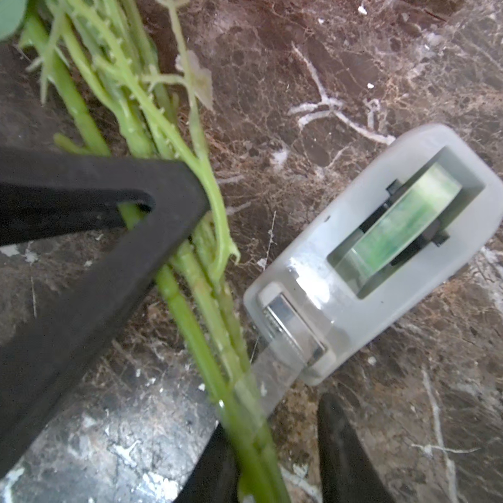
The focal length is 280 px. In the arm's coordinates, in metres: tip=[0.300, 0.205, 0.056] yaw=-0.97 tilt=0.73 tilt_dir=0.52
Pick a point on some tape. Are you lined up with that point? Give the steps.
Tape: pixel (482, 226)
Where the gripper would land if lowered vertically: (276, 386)
Error right in the picture ≈ 0.078 m
Error up in the picture ≈ 0.061 m
Picture right, in the arm's axes = (cos(yaw), sin(yaw)) = (cos(-0.97), sin(-0.97)) = (0.565, -0.825)
Picture up, in the arm's axes = (-sin(yaw), cos(yaw)) = (0.825, 0.565)
Move = error right × picture right + error up × picture up = 0.078 × (0.565, -0.825) + 0.061 × (0.825, 0.565) = (0.094, -0.030) m
Goal = tip + move = (0.300, 0.205) + (0.094, -0.030) = (0.394, 0.175) m
Length of the move = √(0.094² + (-0.030)²) = 0.099 m
Lined up (within 0.02 m)? 0.099 ≥ 0.02, so no
